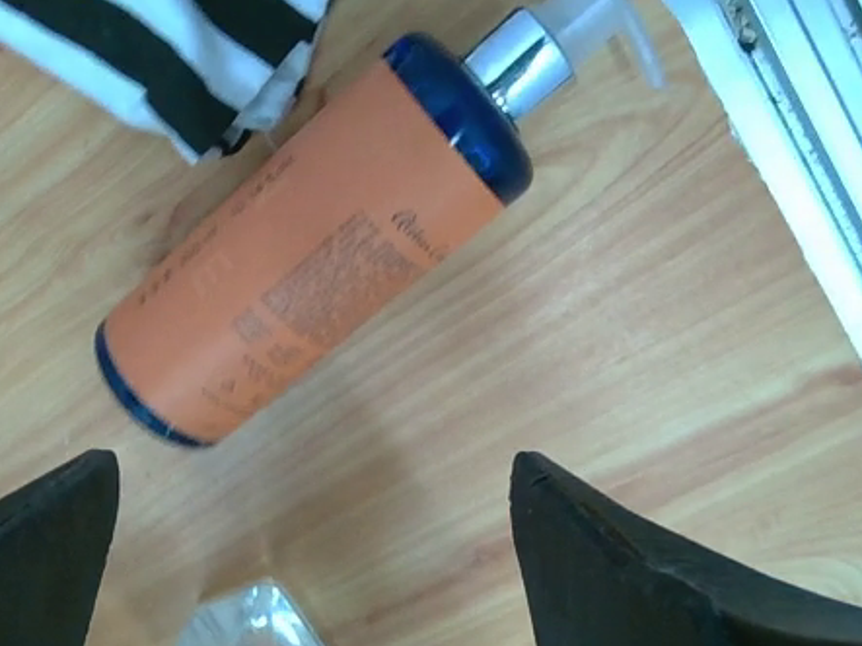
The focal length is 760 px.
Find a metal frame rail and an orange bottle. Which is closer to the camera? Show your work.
Metal frame rail: pixel (818, 144), depth ≈ 25.2 cm
Orange bottle: pixel (312, 251), depth ≈ 20.6 cm
Comparison: 20.6 < 25.2
Closer: orange bottle
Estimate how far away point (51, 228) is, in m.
0.271
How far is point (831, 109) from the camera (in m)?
0.253
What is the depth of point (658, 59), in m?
0.228
